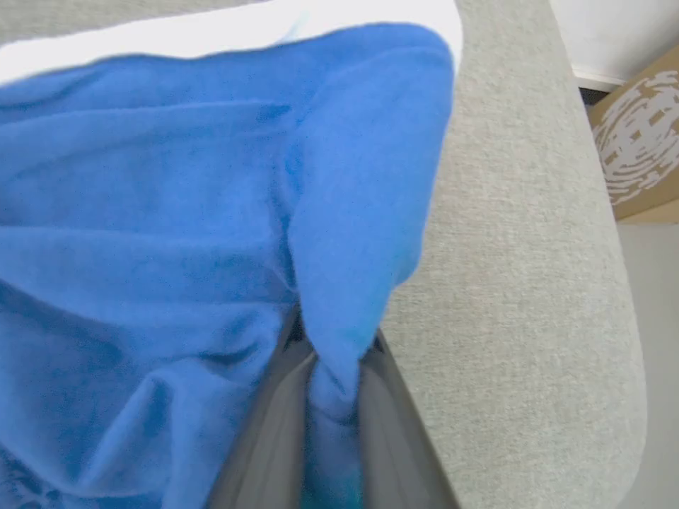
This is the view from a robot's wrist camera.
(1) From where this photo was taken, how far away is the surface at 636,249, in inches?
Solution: 26.1
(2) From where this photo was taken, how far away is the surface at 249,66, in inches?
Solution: 6.4
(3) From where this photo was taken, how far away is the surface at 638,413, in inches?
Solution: 7.2
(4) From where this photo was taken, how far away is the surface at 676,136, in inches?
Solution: 21.6
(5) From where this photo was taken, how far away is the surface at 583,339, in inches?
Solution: 7.2
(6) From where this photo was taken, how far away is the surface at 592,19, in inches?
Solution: 22.0
